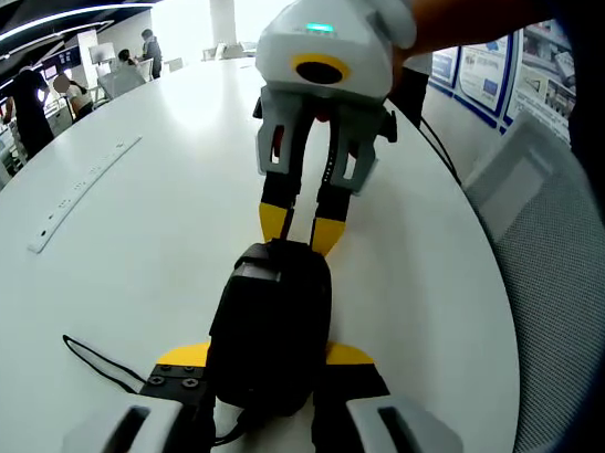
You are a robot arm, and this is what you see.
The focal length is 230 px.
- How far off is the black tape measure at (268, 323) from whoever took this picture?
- 7.4cm.
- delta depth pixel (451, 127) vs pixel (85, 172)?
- 132.5cm.
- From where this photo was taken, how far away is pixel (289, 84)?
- 12.5cm.
